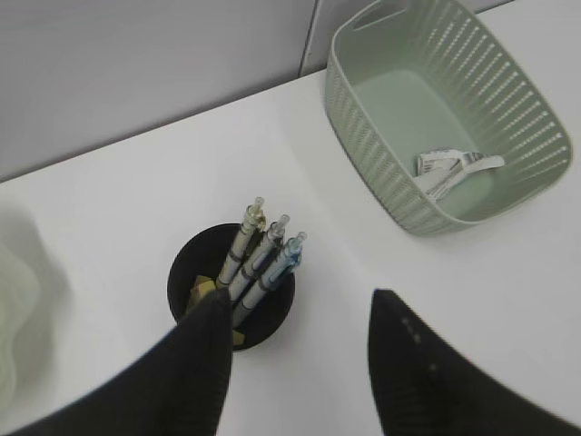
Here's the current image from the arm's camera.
Operator: Estimate how far the pen at <287, 261> sits to the left or right of the gripper tips. Roughly is fine.
Robot: Left by 6 mm
Operator: Along the tool's pointing axis, how far past the tip is the pen at <287, 261>?
(a) 156 mm (b) 77 mm
Robot: a
